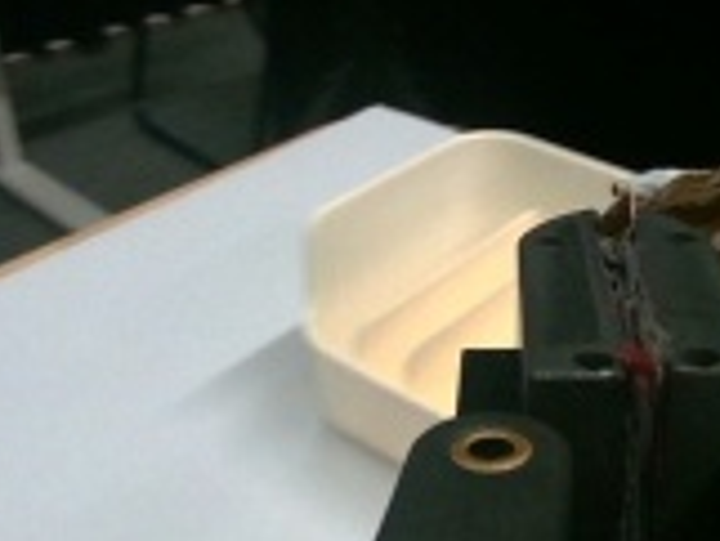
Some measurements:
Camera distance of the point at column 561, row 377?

7.7 centimeters

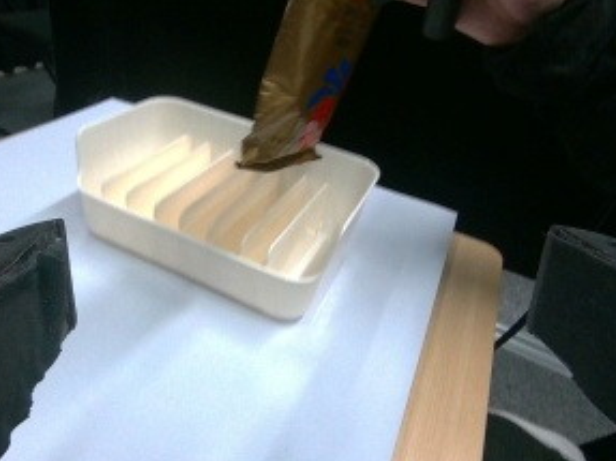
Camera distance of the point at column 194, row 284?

37.6 centimeters

